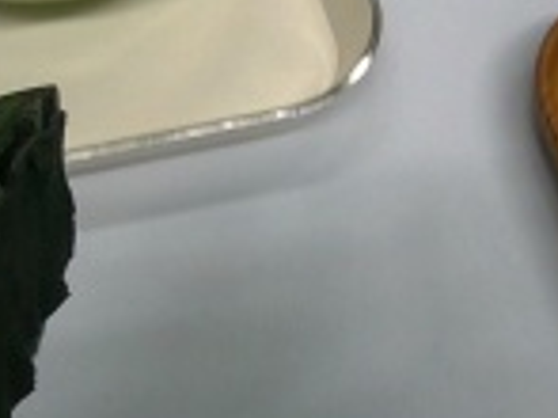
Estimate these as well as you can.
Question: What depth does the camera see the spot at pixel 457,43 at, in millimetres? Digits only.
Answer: 214

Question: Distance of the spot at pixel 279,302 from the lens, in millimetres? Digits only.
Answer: 180

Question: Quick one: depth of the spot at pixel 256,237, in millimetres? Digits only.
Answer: 187

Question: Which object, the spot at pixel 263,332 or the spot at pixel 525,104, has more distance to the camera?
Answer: spot at pixel 525,104

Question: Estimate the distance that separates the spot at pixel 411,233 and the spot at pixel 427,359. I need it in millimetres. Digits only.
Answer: 29

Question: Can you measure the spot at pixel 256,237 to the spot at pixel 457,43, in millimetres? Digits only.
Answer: 77

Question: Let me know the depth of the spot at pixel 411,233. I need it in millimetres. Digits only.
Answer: 189

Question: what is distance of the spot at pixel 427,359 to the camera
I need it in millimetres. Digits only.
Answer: 176

